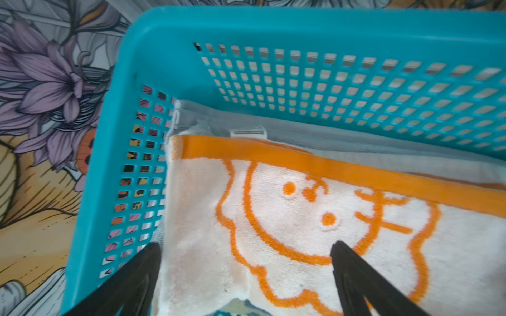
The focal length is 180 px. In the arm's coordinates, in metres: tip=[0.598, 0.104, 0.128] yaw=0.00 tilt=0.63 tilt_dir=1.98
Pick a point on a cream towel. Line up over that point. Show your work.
Cream towel: at (262, 204)
Going straight down, the gripper lands at: (263, 225)
Offset right in the image ≈ 0.000 m
Offset up in the image ≈ 0.015 m
Image right, in the arm's axes = (cos(yaw), sin(yaw)) = (cos(0.00), sin(0.00)) = (1.000, 0.000)
Image up, in the arm's axes = (-sin(yaw), cos(yaw)) = (0.000, 1.000)
Move = offset right × image right + offset up × image up = 0.000 × (1.000, 0.000) + 0.015 × (0.000, 1.000) = (0.000, 0.015) m
New position = tip + move = (0.598, 0.104) + (0.000, 0.015) = (0.598, 0.119) m
Length of the move = √(0.000² + 0.015²) = 0.015 m
Lined up to begin with (within 0.02 m)? 0.015 < 0.02, so yes
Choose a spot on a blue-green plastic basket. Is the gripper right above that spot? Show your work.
Blue-green plastic basket: at (401, 74)
Going straight down, the gripper lands at: (263, 225)
Offset right in the image ≈ 0.088 m
Offset up in the image ≈ 0.093 m
Image right, in the arm's axes = (cos(yaw), sin(yaw)) = (cos(0.00), sin(0.00)) = (1.000, 0.000)
Image up, in the arm's axes = (-sin(yaw), cos(yaw)) = (0.000, 1.000)
Move = offset right × image right + offset up × image up = 0.088 × (1.000, 0.000) + 0.093 × (0.000, 1.000) = (0.088, 0.093) m
New position = tip + move = (0.598, 0.104) + (0.088, 0.093) = (0.686, 0.197) m
Length of the move = √(0.088² + 0.093²) = 0.128 m
Lined up (within 0.02 m)? 0.128 ≥ 0.02, so no
